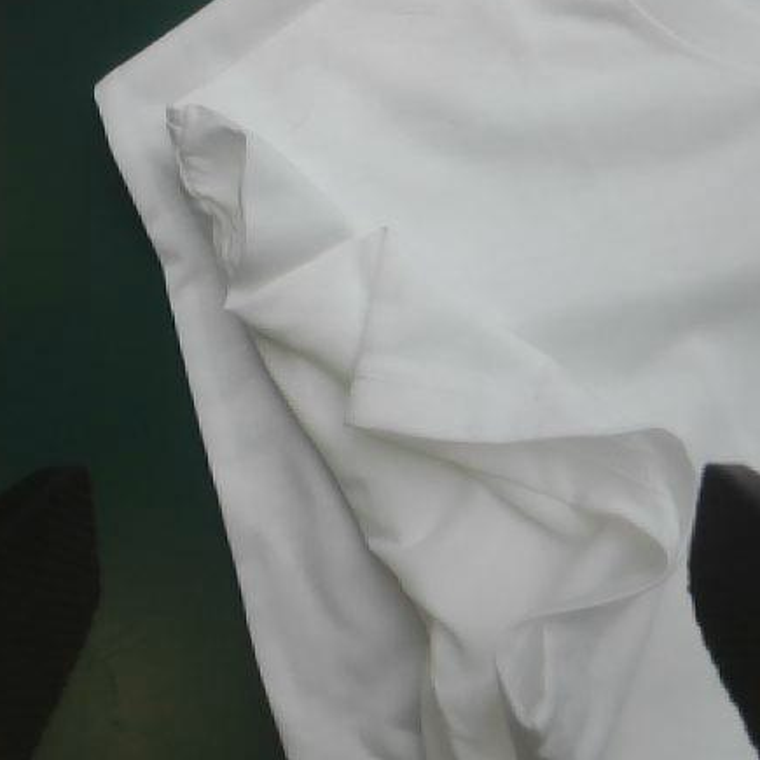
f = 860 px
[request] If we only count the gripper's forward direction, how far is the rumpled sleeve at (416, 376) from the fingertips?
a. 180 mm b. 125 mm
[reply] b.
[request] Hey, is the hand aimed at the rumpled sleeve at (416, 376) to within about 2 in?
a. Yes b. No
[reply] a.
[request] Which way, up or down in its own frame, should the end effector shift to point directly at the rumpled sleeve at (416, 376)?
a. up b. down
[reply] b.
